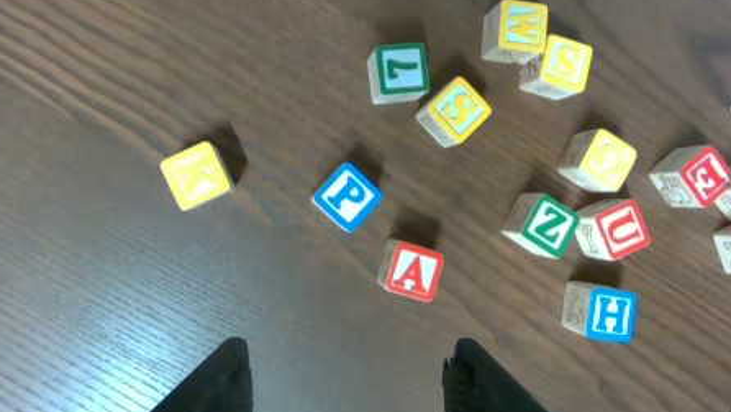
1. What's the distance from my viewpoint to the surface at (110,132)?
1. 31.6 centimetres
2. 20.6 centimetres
1. 31.6 centimetres
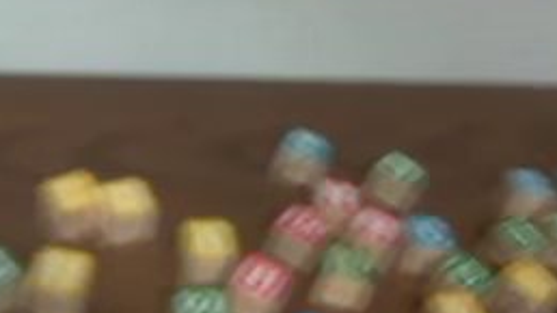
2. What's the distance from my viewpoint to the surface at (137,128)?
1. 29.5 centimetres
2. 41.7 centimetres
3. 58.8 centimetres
3. 58.8 centimetres
